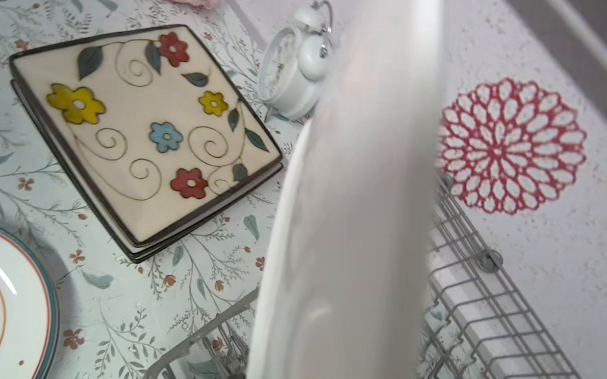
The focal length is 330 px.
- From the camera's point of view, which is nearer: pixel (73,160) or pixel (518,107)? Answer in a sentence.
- It looks like pixel (73,160) is nearer.
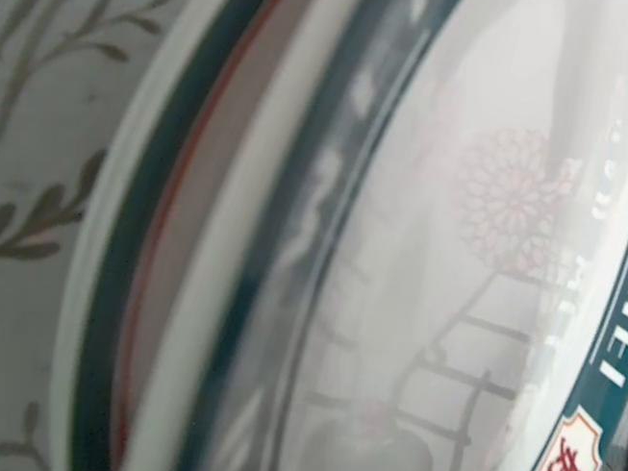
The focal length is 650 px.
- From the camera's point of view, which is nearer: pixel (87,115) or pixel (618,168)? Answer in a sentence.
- It looks like pixel (87,115) is nearer.
